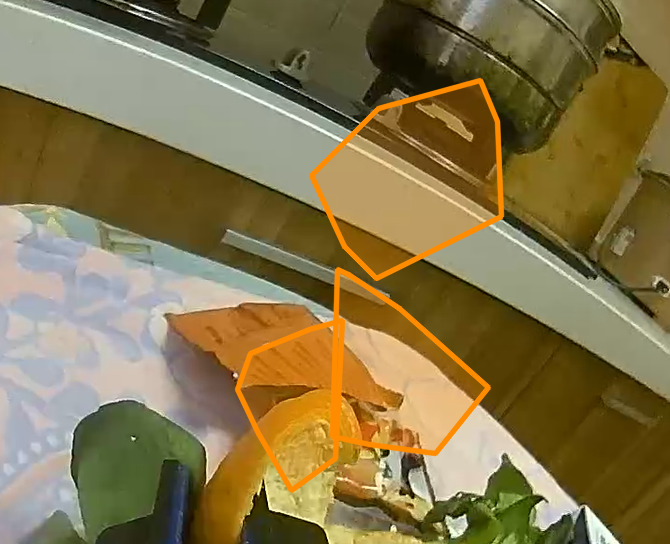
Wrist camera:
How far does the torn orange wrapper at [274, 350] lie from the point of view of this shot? 25.7 centimetres
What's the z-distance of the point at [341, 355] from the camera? 28.1 centimetres
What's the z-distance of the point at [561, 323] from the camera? 52.6 centimetres
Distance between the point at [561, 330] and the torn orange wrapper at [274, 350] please 37.1 centimetres
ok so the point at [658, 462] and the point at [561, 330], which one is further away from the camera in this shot The point at [658, 462]
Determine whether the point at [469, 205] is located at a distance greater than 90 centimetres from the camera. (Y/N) N
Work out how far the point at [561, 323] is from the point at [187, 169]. 37.3 centimetres
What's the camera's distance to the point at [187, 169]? 36.5 centimetres
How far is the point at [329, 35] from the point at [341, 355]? 75.6 centimetres
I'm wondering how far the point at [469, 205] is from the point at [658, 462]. 59.9 centimetres
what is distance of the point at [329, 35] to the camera 90.0 centimetres
